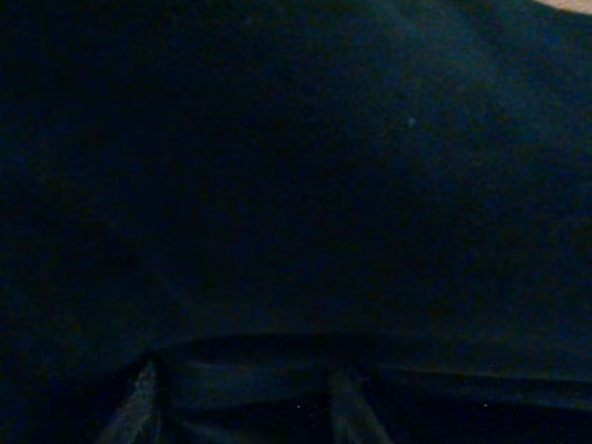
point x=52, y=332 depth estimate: 88 mm
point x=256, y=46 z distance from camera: 101 mm
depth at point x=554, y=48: 148 mm
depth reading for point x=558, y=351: 146 mm
